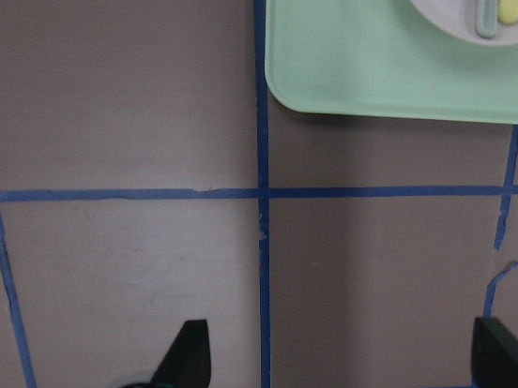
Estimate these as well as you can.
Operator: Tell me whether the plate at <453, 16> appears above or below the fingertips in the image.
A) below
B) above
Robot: B
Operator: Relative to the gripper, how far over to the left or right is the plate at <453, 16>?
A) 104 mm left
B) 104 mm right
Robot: B
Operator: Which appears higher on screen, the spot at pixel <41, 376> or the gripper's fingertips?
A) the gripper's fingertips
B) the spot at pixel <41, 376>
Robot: A
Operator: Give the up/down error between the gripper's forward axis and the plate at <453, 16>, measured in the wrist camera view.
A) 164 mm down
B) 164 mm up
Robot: B
